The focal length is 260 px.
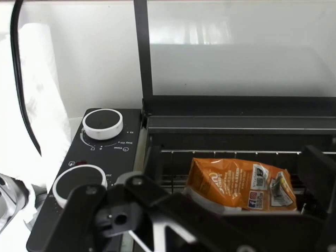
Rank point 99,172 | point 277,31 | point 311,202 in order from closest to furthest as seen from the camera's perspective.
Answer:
1. point 99,172
2. point 277,31
3. point 311,202

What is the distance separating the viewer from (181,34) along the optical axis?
0.31 meters

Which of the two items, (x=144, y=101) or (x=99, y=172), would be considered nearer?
(x=99, y=172)

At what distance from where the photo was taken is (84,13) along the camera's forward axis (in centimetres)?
30.0

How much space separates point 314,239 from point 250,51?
27.9cm

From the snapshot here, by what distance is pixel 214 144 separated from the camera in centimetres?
33.1

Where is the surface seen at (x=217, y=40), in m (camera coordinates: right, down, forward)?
(0.062, -0.105, 0.313)

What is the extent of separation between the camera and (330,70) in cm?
32.8

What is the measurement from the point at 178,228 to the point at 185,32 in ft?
0.89

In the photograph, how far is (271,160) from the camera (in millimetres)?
307

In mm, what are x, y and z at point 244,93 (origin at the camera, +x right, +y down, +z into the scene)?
(107, -45, 351)

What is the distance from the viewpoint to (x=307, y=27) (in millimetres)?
301

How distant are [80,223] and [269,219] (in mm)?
67

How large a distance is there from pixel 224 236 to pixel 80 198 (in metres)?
0.06

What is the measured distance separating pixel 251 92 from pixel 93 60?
21.3 centimetres

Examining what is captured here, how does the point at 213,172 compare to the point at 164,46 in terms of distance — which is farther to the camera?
the point at 164,46

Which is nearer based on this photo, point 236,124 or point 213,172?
point 213,172

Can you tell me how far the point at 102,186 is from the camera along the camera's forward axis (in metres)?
0.11

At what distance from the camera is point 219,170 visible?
0.28 meters

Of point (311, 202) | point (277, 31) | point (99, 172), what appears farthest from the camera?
point (311, 202)

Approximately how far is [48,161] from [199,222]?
27.6cm

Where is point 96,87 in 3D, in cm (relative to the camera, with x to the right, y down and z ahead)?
(-9.6, -5.2, 35.0)

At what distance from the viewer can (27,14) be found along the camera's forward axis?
0.30m
